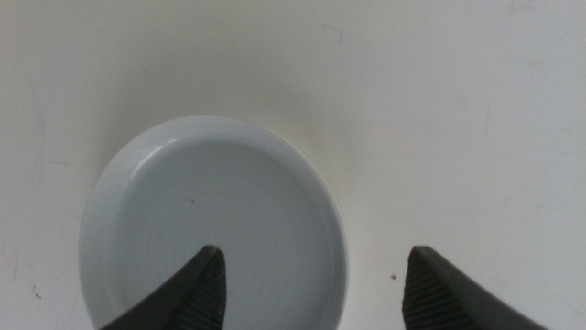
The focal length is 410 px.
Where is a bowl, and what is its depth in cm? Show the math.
Position in the image: (216, 228)
Edges: (81, 223), (340, 223)
Apparent span = 340 − 81 = 259 px
Actual span ≈ 16.5 cm
Distance = focal length × actual span ÷ apparent span = 410 × 16.5 ÷ 259 = 26.1 cm
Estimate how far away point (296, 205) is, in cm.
25.9
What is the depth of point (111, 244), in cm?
27.3
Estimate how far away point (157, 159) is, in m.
0.271
